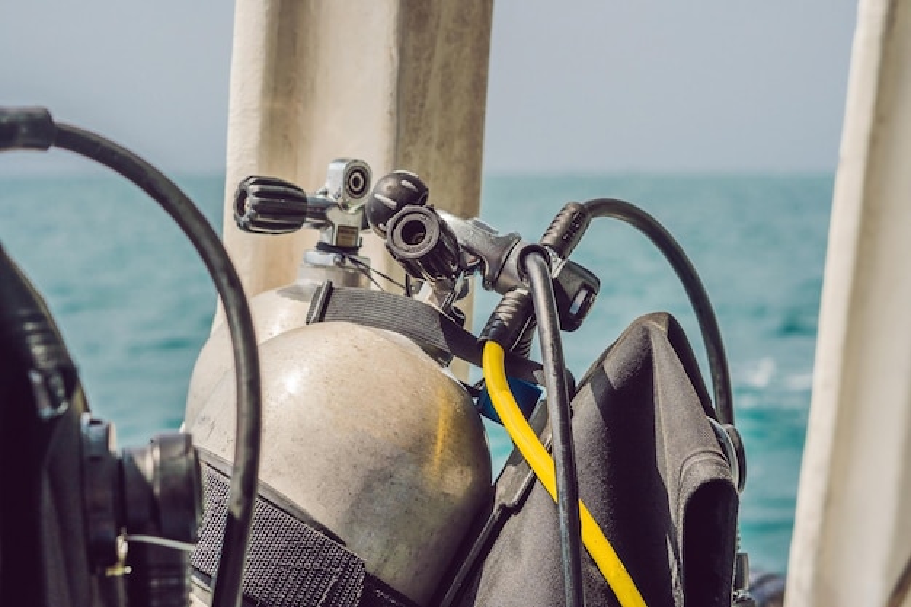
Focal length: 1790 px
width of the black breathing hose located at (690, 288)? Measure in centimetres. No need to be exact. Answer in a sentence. The black breathing hose located at (690, 288) has a width of 1 cm.
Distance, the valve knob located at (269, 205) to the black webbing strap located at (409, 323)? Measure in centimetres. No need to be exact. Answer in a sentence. Measured point to point, the valve knob located at (269, 205) and the black webbing strap located at (409, 323) are 14 cm apart.
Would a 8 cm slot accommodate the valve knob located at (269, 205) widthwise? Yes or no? Yes.
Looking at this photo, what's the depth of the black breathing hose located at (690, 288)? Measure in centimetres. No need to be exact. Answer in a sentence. The scene depth at the black breathing hose located at (690, 288) is 119 cm.
